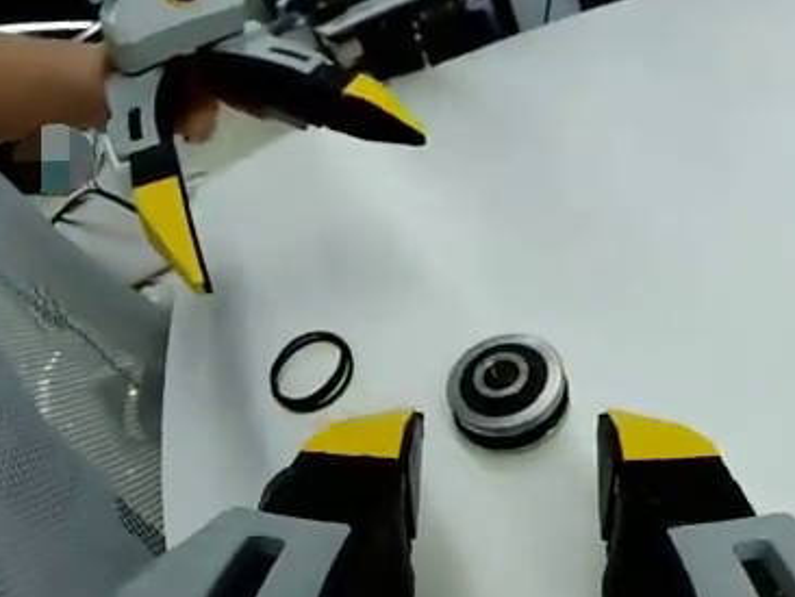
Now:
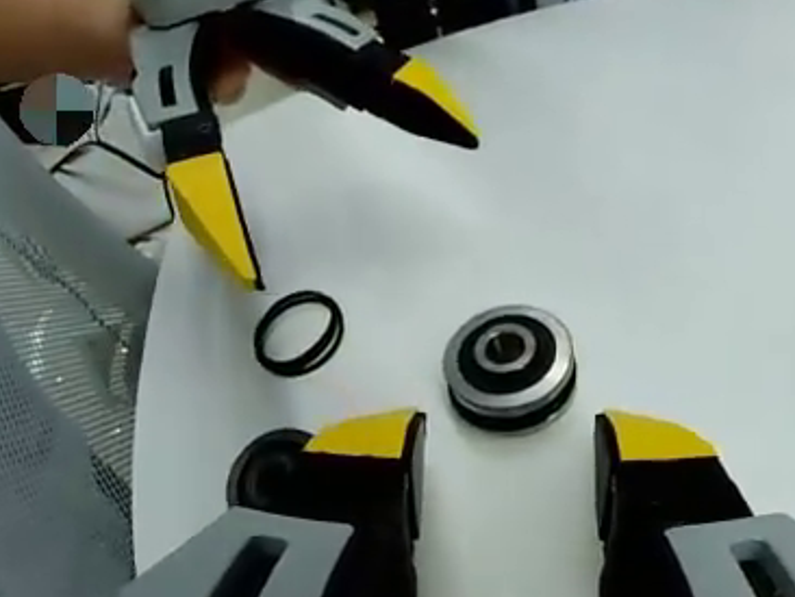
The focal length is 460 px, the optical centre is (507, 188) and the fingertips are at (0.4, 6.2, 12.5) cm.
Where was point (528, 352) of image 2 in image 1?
[522, 377]
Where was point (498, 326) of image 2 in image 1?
[494, 355]
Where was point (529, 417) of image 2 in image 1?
[527, 435]
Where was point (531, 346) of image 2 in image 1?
[524, 371]
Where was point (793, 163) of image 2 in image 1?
[773, 172]
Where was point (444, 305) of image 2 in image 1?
[441, 335]
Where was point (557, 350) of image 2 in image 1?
[549, 373]
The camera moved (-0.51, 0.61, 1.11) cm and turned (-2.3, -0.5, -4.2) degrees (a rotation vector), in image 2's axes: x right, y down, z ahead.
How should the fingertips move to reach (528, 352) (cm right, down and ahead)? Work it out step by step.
Match in image 1: (522, 377)
Lens distortion: too large to triangulate
Depth ≈ 13.4 cm
Right of the camera ≈ 0.6 cm
Down from the camera ≈ 5.0 cm
Offset = (right, down, depth) - fingertips = (0.6, 5.0, 13.4) - (0.4, 6.2, 12.5) = (0.2, -1.2, 0.9) cm
If I closed now, would that point be between the fingertips? maybe
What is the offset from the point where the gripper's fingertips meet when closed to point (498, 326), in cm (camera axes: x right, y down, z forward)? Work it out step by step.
Match in image 1: (494, 355)
Lens distortion: too large to triangulate
Depth ≈ 14.6 cm
Right of the camera = (x - centre x) * depth / focal length = (498 - 507) * 14.6 / 460 = -0.3 cm
Down from the camera = (y - centre y) * depth / focal length = (326 - 188) * 14.6 / 460 = 4.4 cm
Offset = (right, down, depth) - fingertips = (-0.3, 4.4, 14.6) - (0.4, 6.2, 12.5) = (-0.7, -1.8, 2.1) cm
If I closed now, would that point be between the fingertips? no
